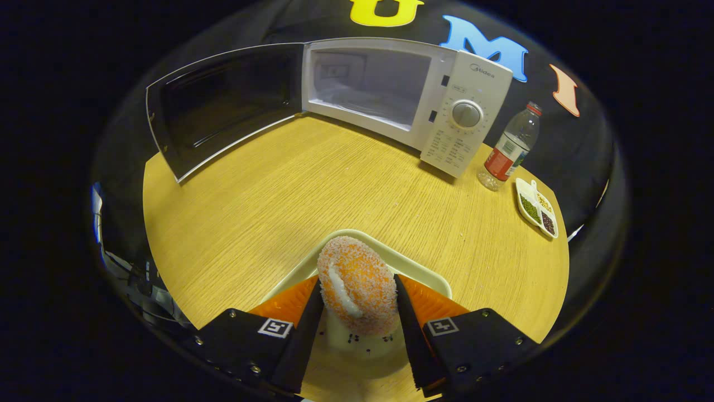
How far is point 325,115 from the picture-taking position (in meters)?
0.39

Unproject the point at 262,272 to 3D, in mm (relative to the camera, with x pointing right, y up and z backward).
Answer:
(-101, -79, -157)

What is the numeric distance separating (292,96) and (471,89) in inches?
14.51

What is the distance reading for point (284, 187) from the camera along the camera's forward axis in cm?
23.4

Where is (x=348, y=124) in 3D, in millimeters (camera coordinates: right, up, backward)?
(-23, 212, -374)

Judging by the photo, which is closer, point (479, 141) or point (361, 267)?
point (361, 267)

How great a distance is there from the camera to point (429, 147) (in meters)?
0.27

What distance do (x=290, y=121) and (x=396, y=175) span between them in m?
0.29

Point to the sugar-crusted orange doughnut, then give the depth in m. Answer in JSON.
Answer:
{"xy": [357, 285], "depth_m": 0.116}

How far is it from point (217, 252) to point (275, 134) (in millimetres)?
286

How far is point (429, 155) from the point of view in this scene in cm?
27.9

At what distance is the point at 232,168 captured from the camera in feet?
0.80

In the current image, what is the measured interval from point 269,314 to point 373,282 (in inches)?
2.98

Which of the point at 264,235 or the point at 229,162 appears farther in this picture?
the point at 229,162

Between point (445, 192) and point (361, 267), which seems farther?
point (445, 192)

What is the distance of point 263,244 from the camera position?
177 millimetres

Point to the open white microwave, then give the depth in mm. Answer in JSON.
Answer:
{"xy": [390, 95], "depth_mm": 289}

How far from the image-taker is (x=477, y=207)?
257 mm

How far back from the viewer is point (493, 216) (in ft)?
0.81
